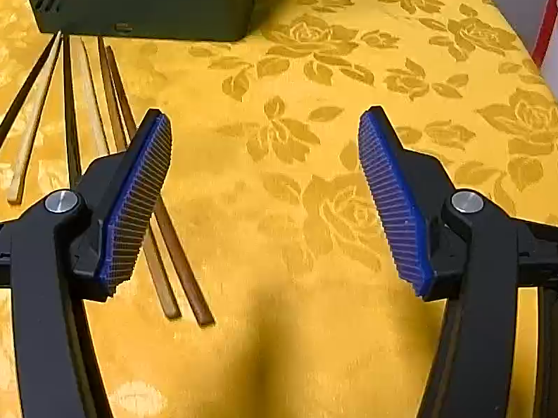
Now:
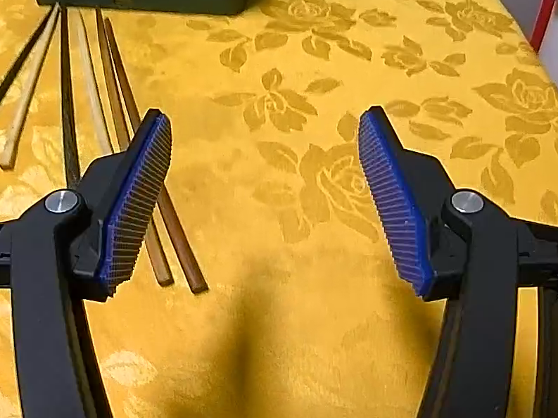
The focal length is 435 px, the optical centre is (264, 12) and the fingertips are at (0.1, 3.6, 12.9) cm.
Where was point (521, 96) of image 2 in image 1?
[525, 116]
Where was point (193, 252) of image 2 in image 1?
[199, 285]
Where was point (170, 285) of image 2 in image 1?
[177, 319]
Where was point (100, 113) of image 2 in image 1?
[103, 145]
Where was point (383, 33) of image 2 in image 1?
[385, 55]
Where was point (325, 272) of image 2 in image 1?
[328, 303]
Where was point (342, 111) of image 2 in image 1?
[345, 140]
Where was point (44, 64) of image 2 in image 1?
[48, 95]
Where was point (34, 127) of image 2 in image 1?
[40, 161]
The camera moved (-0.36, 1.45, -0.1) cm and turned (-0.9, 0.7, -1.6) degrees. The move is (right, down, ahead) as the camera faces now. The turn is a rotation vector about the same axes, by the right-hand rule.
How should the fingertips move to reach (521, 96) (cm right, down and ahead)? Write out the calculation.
Match in image 1: (525, 116)
Lens distortion: too large to triangulate
Estimated depth ≈ 25.3 cm
Right of the camera ≈ 17.4 cm
Down from the camera ≈ 5.6 cm
Offset = (right, down, depth) - fingertips = (17.4, 5.6, 25.3) - (0.1, 3.6, 12.9) = (17.3, 2.0, 12.4) cm
Between the fingers? no
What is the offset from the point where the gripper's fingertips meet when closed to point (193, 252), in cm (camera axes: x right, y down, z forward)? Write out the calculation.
Match in image 1: (199, 285)
Lens distortion: too large to triangulate
Estimated depth ≈ 17.5 cm
Right of the camera ≈ -3.2 cm
Down from the camera ≈ 10.9 cm
Offset = (right, down, depth) - fingertips = (-3.2, 10.9, 17.5) - (0.1, 3.6, 12.9) = (-3.3, 7.3, 4.6) cm
Between the fingers? no
